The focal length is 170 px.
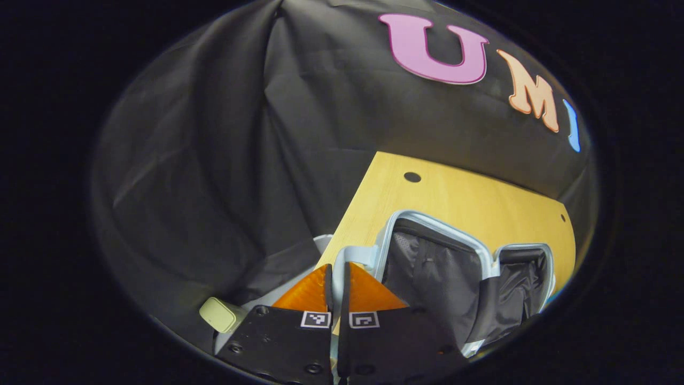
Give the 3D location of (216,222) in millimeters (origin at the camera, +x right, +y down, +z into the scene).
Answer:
(-435, 102, 469)

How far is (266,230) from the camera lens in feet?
2.283

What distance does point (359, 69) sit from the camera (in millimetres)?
372

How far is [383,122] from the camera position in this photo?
0.495m

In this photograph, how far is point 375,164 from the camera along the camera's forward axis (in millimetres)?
511

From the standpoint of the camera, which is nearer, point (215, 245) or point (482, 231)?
point (482, 231)

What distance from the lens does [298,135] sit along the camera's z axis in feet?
1.887

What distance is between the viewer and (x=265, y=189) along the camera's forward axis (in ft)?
2.041

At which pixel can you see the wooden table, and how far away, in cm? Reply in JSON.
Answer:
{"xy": [459, 198], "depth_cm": 37.9}

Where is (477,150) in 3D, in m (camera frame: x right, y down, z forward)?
(0.450, -0.173, 0.419)

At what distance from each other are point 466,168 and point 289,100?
670 mm

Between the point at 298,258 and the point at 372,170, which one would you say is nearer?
the point at 372,170

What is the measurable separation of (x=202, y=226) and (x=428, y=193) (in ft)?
2.278

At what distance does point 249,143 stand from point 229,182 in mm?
164

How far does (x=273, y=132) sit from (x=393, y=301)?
0.637 metres

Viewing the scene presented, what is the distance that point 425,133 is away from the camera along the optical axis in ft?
1.533

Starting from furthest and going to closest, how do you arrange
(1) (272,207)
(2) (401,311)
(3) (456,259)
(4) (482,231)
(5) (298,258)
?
(5) (298,258)
(1) (272,207)
(4) (482,231)
(3) (456,259)
(2) (401,311)

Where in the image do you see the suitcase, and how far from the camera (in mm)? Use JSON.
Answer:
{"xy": [459, 267], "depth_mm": 202}

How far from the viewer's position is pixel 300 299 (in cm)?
8.3
